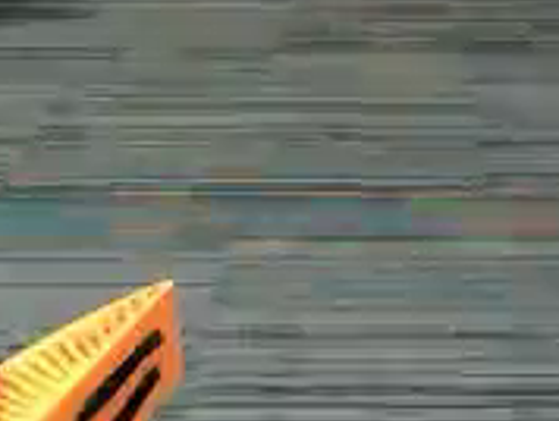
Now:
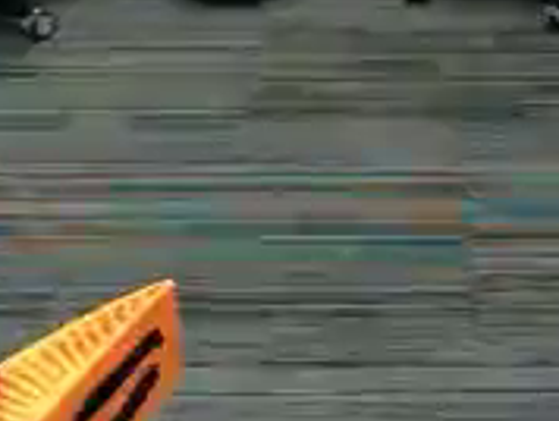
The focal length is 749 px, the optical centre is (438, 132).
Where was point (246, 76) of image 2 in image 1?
[278, 18]
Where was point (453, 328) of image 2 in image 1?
[466, 211]
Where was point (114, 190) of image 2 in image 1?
[168, 106]
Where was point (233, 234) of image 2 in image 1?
[274, 140]
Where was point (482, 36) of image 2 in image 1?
out of view
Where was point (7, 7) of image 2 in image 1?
out of view
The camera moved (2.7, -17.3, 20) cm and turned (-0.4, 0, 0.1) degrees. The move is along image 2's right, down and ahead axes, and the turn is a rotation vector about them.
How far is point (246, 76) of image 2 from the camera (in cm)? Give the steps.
Match in image 1: (278, 18)
Lens distortion: small
Corrected for the turn = (278, 18) rotated by (0.4, 0, -0.1) degrees = (278, 13)
Parallax in y = 13 − 76 = -63 px
Pixels from centre = 13 − 132 = -119 px
Depth = (focal length × move down − pixels from centre × move ahead) ÷ parallax = (749 × (-17.3) − (-119) × 20) ÷ (-63) = (-12957.7 − (-2380)) ÷ (-63) = -10577.7 ÷ (-63) = 167.9 cm
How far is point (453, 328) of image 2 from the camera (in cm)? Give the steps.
Match in image 1: (466, 211)
Lens distortion: small
Corrected for the turn = (466, 211) rotated by (0.4, 0, -0.1) degrees = (466, 206)
Parallax in y = 206 − 328 = -122 px
Pixels from centre = 206 − 132 = 74 px
Depth = (focal length × move down − pixels from centre × move ahead) ÷ parallax = (749 × (-17.3) − 74 × 20) ÷ (-122) = (-12957.7 − 1480) ÷ (-122) = -14437.7 ÷ (-122) = 118.3 cm
